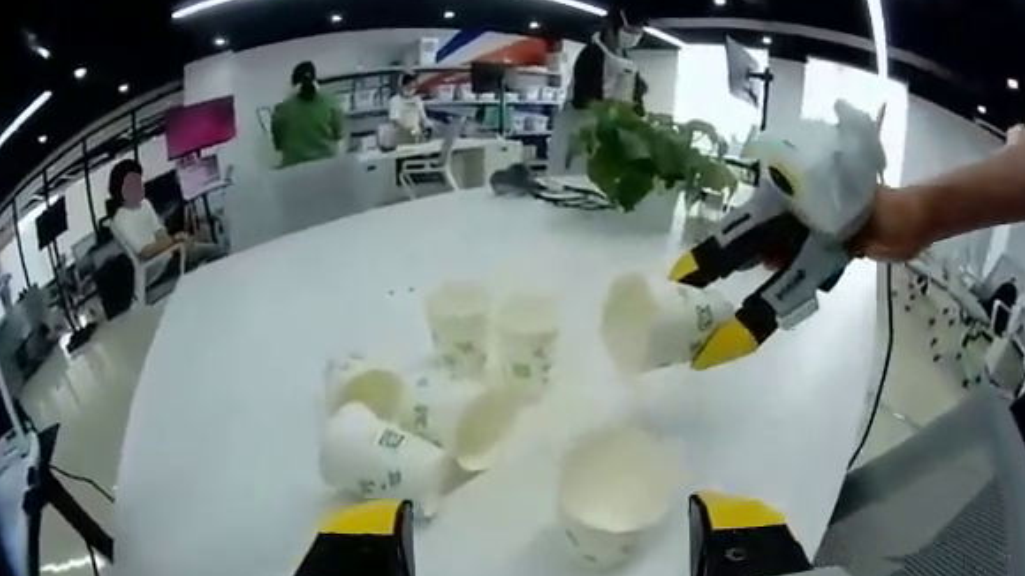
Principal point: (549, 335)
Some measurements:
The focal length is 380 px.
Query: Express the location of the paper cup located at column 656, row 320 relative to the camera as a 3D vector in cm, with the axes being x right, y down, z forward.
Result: (6.7, -0.4, 22.5)
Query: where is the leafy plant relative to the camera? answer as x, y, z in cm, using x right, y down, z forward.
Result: (18.7, -35.1, 67.8)
